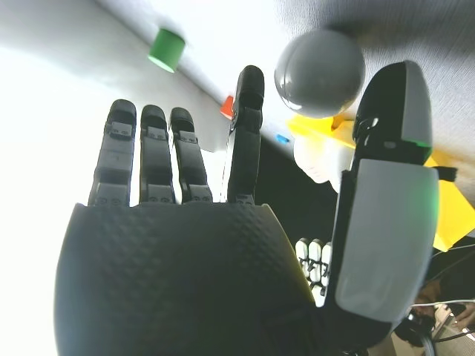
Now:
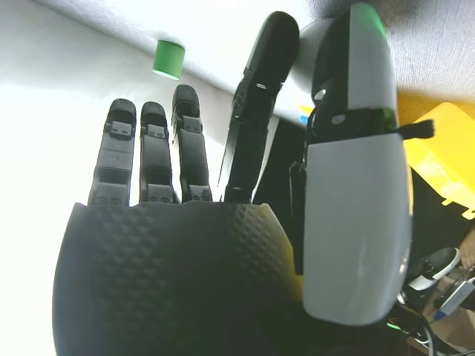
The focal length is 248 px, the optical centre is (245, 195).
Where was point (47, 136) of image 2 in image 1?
[11, 96]
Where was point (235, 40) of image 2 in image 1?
[243, 47]
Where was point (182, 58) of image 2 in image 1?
[181, 51]
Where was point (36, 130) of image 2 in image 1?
[0, 87]
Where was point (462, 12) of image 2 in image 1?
[456, 71]
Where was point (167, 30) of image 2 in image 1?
[174, 20]
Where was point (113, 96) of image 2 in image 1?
[96, 72]
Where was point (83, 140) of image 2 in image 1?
[52, 110]
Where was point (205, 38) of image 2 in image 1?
[213, 38]
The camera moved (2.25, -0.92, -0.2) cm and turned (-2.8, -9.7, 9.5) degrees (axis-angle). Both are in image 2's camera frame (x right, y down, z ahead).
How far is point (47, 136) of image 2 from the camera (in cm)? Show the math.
In image 1: (11, 96)
Lens distortion: too large to triangulate
Depth by eye ~ 34.1 cm
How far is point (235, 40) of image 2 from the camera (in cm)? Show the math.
In image 1: (243, 47)
Lens distortion: small
With the camera's turn undone = (243, 47) rotated by (2.8, 9.7, -9.5) degrees = (259, 28)
Shift in x = 259 - 235 = 24 px
Pixels from centre = 259 - 245 = 14 px
Depth = (focal length * move right - pixels from centre * move ahead) / shift = (248 * 2.25 - 14 * (-0.2)) / 24 = (558 - (-2.8)) / 24 = 560.8 / 24 = 23.4 cm
